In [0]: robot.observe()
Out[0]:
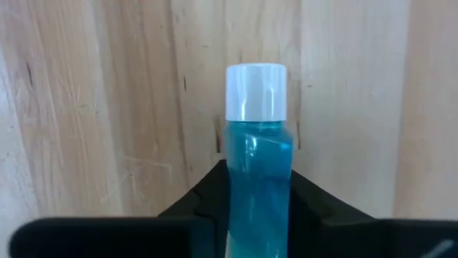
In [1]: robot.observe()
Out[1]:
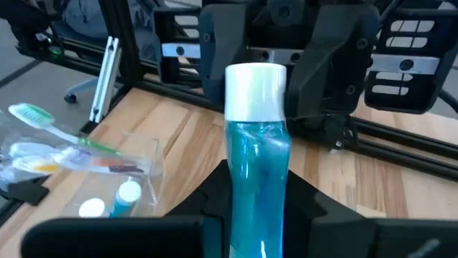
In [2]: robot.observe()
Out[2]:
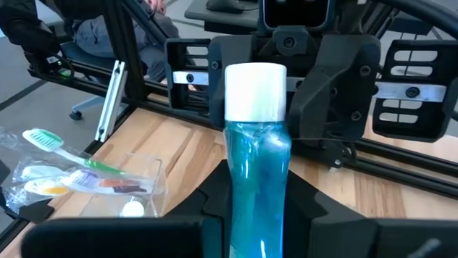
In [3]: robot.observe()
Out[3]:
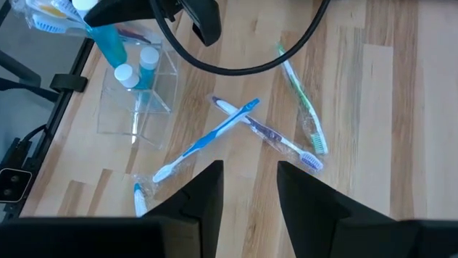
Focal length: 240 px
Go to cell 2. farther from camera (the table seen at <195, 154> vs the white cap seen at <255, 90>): The table
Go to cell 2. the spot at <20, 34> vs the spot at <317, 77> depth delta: 35.7 centimeters
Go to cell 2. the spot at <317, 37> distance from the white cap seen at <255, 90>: 8.6 centimeters
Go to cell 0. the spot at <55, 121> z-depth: 10.7 centimeters
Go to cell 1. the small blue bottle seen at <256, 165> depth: 8.0 centimeters
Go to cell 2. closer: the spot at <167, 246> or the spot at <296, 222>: The spot at <167, 246>
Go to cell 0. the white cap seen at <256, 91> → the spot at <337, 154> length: 4.9 centimeters
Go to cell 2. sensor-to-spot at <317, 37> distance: 14.4 centimeters
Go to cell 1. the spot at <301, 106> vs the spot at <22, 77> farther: The spot at <22, 77>
